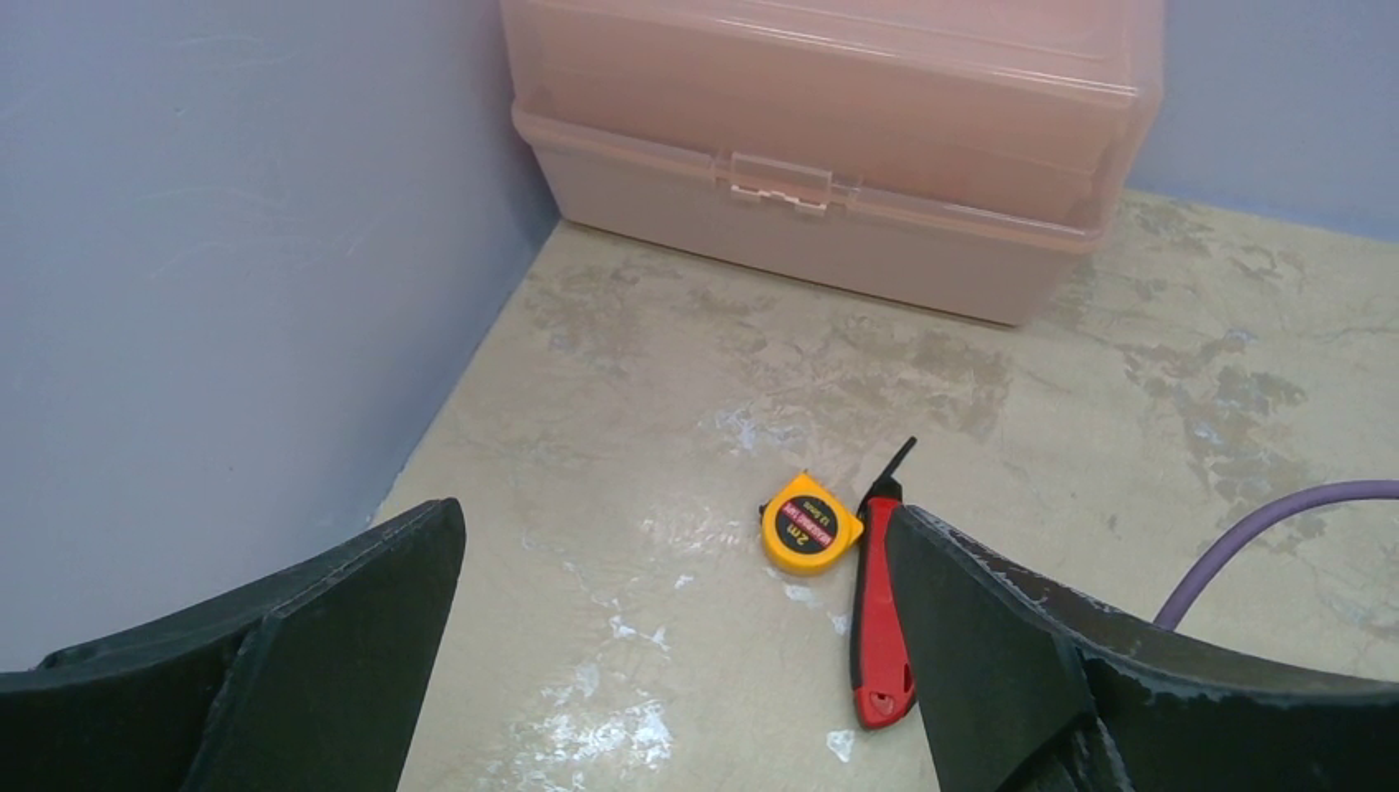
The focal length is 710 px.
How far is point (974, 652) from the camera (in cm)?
10.0
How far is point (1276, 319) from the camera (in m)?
0.555
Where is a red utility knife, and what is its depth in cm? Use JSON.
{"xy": [881, 675], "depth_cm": 41.0}
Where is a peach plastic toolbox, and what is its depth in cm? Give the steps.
Pixel: (876, 147)
Edge pixels: (541, 162), (1130, 162)
Apparent span = 1130 - 541 = 589 px
Real span ≈ 40.4 cm
Distance from the camera = focal length × real span / apparent span = 710 × 40.4 / 589 = 48.7 cm
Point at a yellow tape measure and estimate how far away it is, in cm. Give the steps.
Pixel: (814, 528)
Edge pixels: (772, 561), (837, 500)
Apparent span = √((837 - 772)² + (561 - 500)²) = 89 px
Real span ≈ 5.8 cm
Distance from the camera = focal length × real span / apparent span = 710 × 5.8 / 89 = 46.3 cm
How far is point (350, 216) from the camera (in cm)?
43.7
